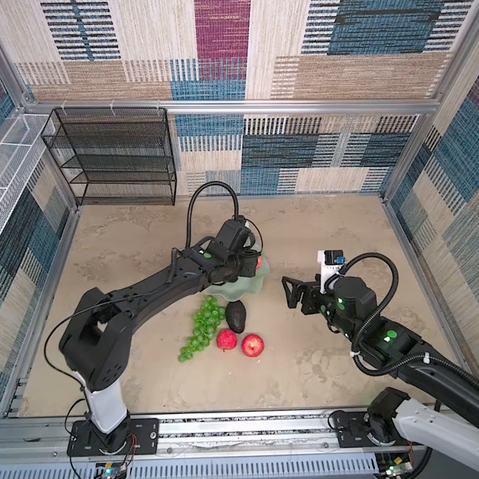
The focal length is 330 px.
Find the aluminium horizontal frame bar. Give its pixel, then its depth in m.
(288, 104), 1.008 m
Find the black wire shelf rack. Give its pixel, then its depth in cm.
(109, 156), 113.0 cm
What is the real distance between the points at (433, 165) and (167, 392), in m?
1.012
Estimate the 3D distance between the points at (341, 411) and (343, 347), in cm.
17.5
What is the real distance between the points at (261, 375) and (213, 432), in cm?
17.6
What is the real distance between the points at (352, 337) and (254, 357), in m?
0.309
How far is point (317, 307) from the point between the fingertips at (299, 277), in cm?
11.1
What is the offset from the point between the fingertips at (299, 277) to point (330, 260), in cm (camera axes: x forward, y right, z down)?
-12.0, 3.5, -5.3
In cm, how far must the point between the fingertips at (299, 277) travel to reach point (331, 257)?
13.9
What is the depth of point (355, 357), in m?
0.580
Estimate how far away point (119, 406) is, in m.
0.627
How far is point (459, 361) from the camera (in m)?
0.897
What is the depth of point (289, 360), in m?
0.857
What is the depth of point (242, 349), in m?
0.843
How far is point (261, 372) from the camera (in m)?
0.848
